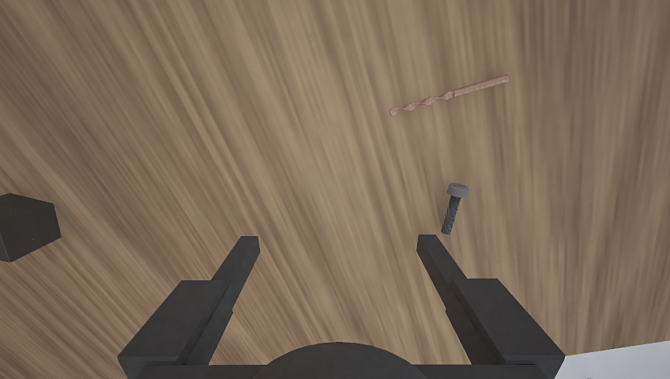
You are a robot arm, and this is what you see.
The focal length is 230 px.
The z-distance from the camera to the bolt at pixel (453, 204) is 5.7 in.
From the viewpoint of this photo, the block at pixel (25, 226) is 6.1 in away.
Measured from the camera, the point at (352, 233) is 6.5 in away.
The point at (537, 256) is at a depth of 6.5 in.
The point at (195, 43) sits 4.9 in from the camera.
Between the point at (195, 43) and the block at pixel (25, 226), the distance is 6.7 in.
